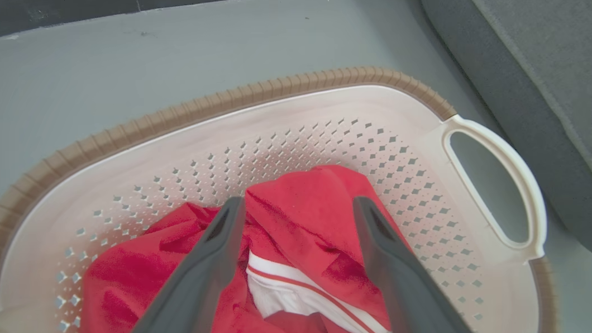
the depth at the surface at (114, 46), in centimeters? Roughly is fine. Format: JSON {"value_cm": 30}
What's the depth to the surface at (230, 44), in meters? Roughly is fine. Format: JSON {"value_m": 0.34}
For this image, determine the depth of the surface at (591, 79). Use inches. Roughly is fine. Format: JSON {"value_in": 10}
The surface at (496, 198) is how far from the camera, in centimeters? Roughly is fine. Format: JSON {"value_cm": 40}
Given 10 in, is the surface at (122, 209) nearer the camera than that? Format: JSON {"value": true}
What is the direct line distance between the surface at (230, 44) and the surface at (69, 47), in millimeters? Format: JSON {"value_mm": 171}
